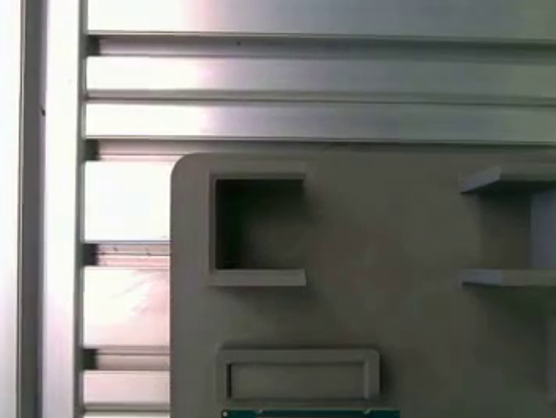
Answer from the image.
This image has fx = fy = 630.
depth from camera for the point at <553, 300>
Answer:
The depth is 23 cm.
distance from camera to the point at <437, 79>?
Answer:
I'd say 24 cm.
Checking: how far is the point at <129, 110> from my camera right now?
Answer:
Depth: 24 cm.
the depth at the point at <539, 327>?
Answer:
Roughly 23 cm from the viewpoint.
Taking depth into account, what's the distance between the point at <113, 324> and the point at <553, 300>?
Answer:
It's about 17 cm.
